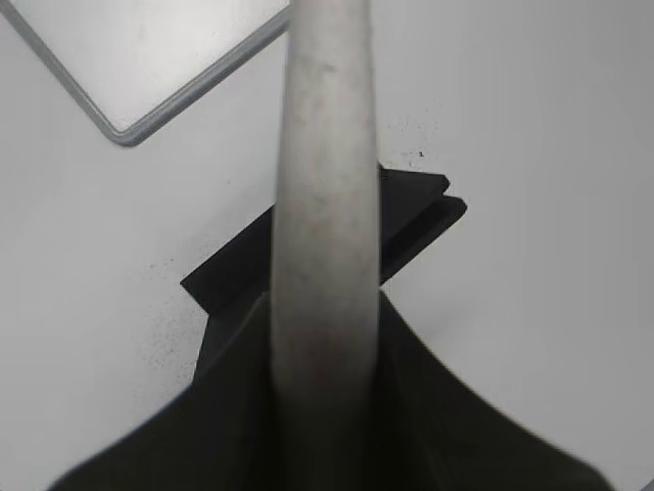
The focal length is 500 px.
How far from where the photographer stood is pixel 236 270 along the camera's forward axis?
1.131 feet

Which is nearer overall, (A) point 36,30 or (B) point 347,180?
(B) point 347,180

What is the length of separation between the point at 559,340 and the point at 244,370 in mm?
370

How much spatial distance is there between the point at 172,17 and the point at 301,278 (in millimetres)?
284

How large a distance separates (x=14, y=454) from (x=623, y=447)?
0.47 metres

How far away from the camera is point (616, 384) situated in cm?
40.6

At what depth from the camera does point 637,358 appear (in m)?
0.41

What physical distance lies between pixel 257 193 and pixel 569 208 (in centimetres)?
23.2

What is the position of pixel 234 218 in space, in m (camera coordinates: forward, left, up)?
(0.343, 0.065, 0.006)

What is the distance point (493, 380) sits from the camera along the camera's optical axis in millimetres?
390

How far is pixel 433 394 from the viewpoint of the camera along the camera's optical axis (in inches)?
2.94

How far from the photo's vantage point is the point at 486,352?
0.39 meters

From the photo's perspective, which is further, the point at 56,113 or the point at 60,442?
the point at 60,442

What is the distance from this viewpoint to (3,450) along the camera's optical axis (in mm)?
343

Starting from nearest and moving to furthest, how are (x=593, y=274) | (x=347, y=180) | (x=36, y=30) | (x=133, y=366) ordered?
(x=347, y=180), (x=36, y=30), (x=133, y=366), (x=593, y=274)

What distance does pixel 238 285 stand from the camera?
13.66 inches

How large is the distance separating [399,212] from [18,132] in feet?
0.80

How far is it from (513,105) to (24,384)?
38.7cm

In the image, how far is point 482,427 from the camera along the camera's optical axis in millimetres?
67

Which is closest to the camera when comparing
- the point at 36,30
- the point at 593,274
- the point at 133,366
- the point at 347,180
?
the point at 347,180

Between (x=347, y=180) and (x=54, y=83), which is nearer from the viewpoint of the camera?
(x=347, y=180)

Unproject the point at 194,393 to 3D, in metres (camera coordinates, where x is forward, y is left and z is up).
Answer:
(0.076, 0.020, -0.025)

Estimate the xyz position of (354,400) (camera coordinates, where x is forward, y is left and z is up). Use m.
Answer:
(0.089, -0.004, -0.031)
